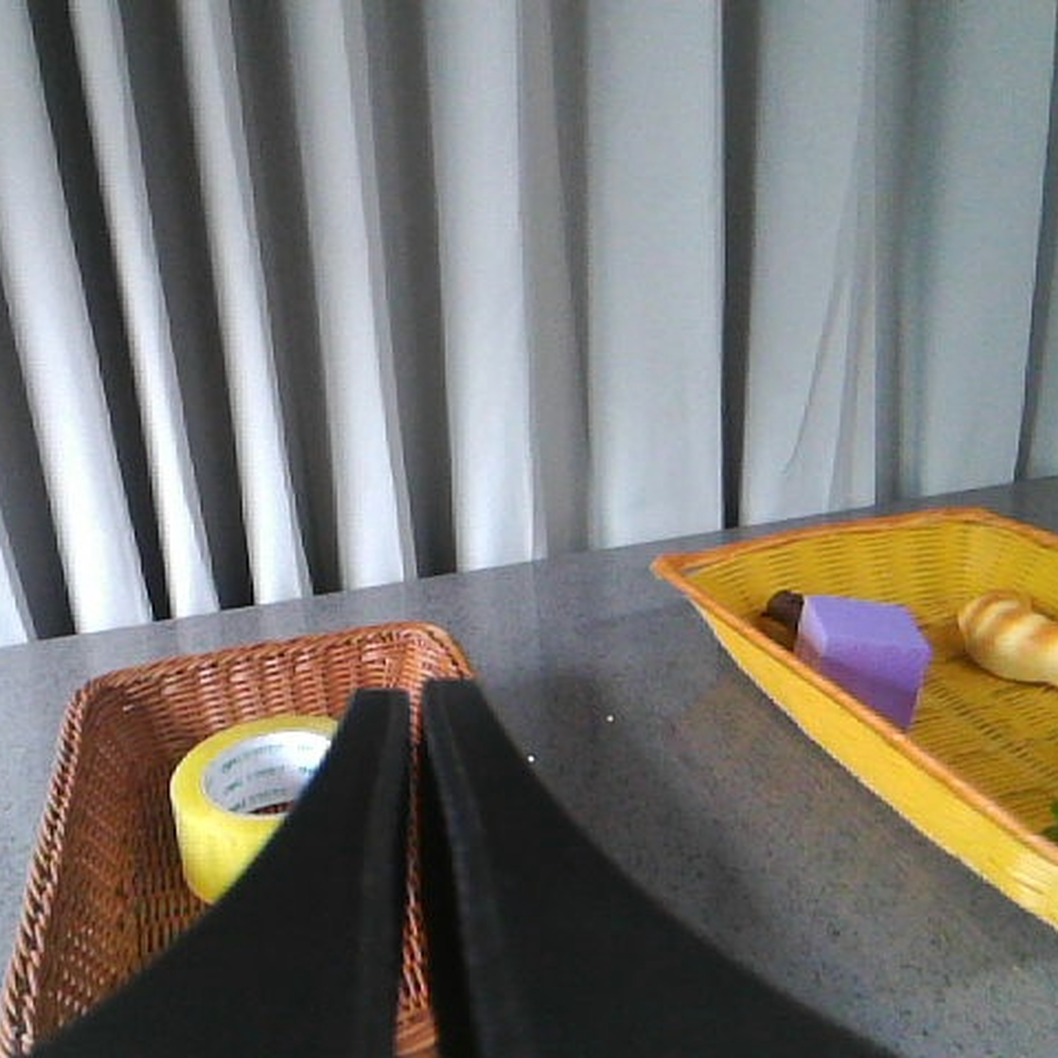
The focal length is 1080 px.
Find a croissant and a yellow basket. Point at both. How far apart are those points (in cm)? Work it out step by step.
Croissant: at (1019, 644), depth: about 69.6 cm
Yellow basket: at (995, 748), depth: about 62.9 cm
Difference across the image: about 7.0 cm
Depth difference = 69.6 - 62.9 = 6.7 cm
Total distance = sqrt(difference across the image^2 + depth difference^2) = sqrt(7.0^2 + 6.7^2) = 9.7 cm
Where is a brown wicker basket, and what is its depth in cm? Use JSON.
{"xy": [109, 898], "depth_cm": 54.8}
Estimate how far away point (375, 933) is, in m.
0.070
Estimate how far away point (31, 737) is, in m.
0.738
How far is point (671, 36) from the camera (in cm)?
80.2
